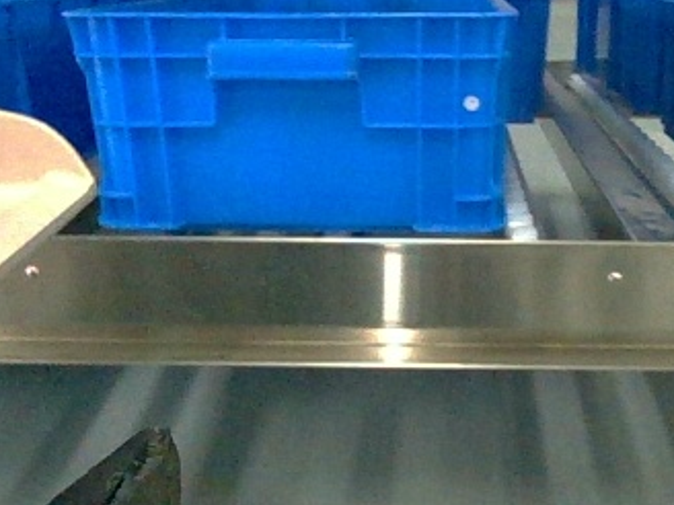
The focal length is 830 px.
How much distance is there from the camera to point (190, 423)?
3.286 ft

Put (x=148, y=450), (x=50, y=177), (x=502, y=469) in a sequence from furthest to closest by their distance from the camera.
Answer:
(x=502, y=469) > (x=50, y=177) > (x=148, y=450)

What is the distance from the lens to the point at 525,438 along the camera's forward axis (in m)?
0.93

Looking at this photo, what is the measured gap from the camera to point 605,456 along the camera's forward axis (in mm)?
889

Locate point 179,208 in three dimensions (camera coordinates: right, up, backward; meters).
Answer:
(-0.114, 0.032, -0.622)

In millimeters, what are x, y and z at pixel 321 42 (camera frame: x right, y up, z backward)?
(-9, 138, -548)

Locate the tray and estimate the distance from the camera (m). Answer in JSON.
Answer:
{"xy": [298, 105], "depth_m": 0.574}

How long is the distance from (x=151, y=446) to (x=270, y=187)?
0.51 meters

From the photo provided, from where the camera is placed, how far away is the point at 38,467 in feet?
3.14

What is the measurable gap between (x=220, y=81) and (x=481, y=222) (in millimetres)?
206

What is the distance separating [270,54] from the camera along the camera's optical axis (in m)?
0.55

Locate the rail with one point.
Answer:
[481,288]

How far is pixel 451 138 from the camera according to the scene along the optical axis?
566 mm

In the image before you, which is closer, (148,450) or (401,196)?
(148,450)

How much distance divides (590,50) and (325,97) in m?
0.80

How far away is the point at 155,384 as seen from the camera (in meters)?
1.07

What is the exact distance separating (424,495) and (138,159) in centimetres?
47.3

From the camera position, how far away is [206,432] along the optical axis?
3.224 feet

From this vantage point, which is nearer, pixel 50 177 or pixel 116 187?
pixel 50 177
